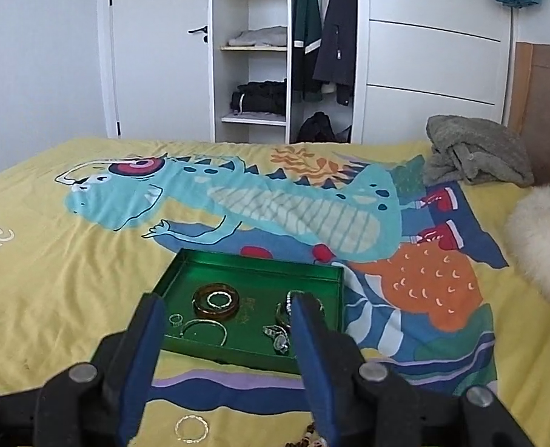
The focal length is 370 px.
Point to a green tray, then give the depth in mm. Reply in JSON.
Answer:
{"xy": [258, 280], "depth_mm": 652}

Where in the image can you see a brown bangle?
[216,301]

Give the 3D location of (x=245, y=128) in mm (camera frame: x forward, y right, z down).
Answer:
(2041, -162, -530)

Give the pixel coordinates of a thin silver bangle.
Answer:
(192,429)

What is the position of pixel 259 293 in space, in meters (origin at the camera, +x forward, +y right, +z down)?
(0.622, -0.025, 0.119)

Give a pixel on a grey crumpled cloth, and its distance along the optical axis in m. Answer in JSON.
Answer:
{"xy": [476, 153], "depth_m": 0.830}

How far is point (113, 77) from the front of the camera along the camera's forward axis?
8.007 ft

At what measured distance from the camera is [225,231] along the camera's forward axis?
790 mm

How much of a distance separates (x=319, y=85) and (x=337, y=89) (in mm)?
162

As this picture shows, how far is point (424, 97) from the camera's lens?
152.7 centimetres

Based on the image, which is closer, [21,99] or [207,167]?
[207,167]

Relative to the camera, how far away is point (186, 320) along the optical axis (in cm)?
55.6

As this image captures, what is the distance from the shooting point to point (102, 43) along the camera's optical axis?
2.306 meters

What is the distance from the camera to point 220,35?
169.7 centimetres

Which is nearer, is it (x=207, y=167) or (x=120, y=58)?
(x=207, y=167)

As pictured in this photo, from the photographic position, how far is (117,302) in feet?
1.881

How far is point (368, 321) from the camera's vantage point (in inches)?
21.65

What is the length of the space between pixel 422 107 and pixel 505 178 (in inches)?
33.15

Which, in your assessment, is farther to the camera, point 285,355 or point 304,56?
point 304,56

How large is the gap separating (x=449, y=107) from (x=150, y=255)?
144.8 cm

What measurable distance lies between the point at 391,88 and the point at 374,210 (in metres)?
0.911
